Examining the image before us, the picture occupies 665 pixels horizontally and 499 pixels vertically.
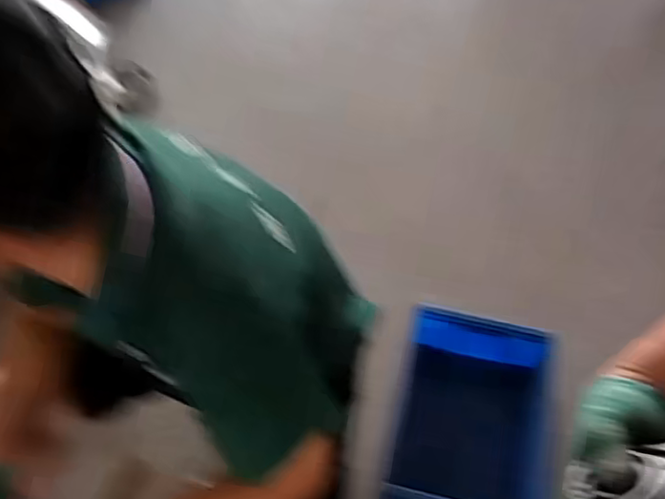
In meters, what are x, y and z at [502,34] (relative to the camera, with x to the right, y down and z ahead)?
(0.540, -0.677, 2.052)

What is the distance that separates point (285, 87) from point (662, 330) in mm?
1594

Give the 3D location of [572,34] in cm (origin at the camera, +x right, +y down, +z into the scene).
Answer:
(75.3, -66.8, 201.9)

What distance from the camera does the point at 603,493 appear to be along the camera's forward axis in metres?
0.359

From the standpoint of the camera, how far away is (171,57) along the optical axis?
72.71 inches

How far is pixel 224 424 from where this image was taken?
70.0 centimetres

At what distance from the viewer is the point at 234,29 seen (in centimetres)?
188.3

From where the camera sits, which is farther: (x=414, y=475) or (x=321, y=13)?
(x=321, y=13)

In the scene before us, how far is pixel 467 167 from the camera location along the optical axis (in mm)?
1975

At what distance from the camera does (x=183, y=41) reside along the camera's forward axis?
6.094 feet

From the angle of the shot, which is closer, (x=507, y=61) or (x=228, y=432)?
(x=228, y=432)

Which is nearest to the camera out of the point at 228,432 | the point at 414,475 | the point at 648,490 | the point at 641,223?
the point at 648,490

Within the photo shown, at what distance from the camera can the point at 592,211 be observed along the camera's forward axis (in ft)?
6.266

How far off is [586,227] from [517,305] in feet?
1.023

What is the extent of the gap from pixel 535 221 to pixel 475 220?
18.2 centimetres

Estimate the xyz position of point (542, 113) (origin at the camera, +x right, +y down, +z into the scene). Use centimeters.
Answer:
(64.9, -41.9, 197.9)

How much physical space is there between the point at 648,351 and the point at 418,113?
160.0 cm

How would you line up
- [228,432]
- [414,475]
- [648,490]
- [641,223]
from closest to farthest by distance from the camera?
[648,490] → [228,432] → [414,475] → [641,223]

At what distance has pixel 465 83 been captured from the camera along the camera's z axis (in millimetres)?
2000

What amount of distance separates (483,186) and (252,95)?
75.1cm

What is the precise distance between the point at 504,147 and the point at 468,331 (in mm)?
851

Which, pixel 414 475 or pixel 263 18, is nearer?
pixel 414 475

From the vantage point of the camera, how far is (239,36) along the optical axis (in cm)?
188.3
